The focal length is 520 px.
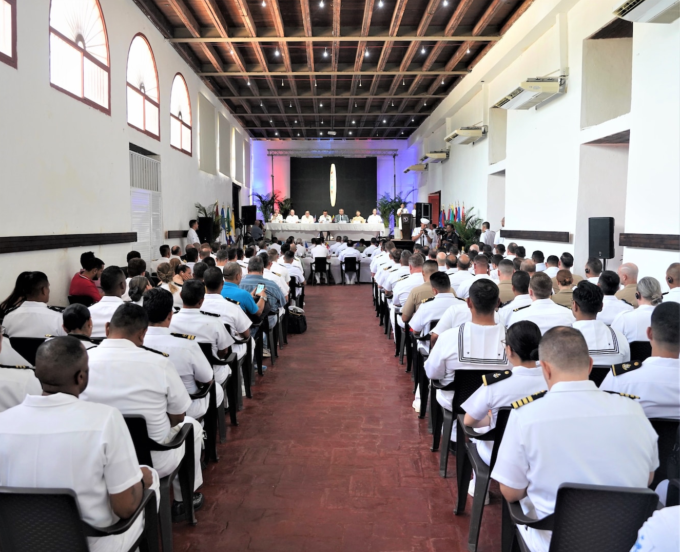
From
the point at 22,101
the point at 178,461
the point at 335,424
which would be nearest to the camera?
the point at 178,461

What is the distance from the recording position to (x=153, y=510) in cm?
196

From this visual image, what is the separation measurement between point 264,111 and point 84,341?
1497 cm

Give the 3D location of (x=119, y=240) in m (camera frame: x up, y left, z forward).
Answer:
(0.52, 3.21, 7.52)

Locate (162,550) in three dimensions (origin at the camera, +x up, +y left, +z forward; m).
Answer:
(-1.20, 0.77, 2.26)

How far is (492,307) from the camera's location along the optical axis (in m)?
2.85

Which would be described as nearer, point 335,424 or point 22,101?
point 335,424

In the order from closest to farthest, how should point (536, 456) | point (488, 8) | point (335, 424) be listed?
1. point (536, 456)
2. point (335, 424)
3. point (488, 8)

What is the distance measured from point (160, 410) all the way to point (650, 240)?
5.33 metres

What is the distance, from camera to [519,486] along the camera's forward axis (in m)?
1.75

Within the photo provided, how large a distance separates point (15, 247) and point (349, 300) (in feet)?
21.4

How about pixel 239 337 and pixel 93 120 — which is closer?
pixel 239 337

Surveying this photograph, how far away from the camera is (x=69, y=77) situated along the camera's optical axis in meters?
6.19

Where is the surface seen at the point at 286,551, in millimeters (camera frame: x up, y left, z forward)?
(-1265, 248, 2374)

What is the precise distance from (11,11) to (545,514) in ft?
19.6

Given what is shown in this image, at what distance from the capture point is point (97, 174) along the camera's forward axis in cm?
694

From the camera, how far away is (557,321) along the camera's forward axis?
327 cm

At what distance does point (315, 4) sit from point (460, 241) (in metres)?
6.25

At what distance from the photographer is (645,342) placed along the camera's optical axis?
10.1 ft

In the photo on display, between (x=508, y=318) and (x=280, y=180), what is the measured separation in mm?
19270

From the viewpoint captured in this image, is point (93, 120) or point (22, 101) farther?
point (93, 120)

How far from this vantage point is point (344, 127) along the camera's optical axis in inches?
759

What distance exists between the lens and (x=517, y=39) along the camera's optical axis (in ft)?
29.2
